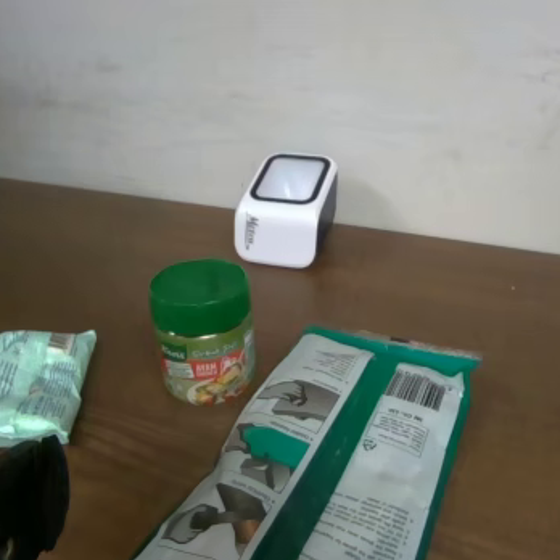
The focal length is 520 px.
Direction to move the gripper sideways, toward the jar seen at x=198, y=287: left.
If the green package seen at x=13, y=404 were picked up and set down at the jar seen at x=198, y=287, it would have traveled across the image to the right.
